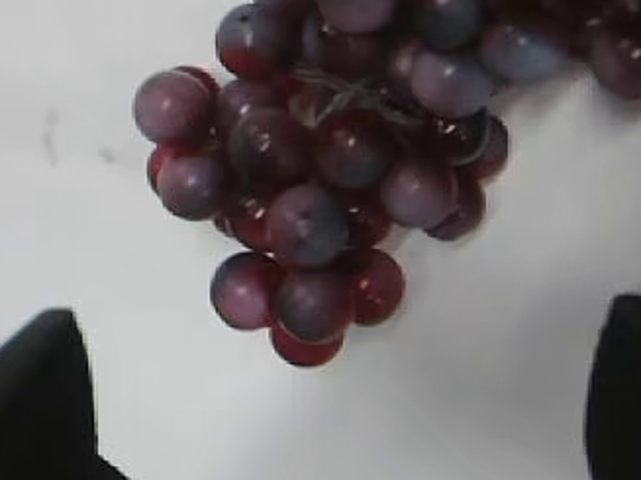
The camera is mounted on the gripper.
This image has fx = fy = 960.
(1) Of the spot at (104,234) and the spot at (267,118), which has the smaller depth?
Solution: spot at (267,118)
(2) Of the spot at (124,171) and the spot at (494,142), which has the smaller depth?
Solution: spot at (494,142)
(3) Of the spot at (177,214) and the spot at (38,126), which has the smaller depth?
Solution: spot at (177,214)
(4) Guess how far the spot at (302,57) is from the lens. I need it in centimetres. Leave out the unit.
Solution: 21.3
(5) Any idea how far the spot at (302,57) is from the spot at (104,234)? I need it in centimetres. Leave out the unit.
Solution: 9.2
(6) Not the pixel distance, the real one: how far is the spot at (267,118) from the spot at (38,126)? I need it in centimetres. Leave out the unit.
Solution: 9.3
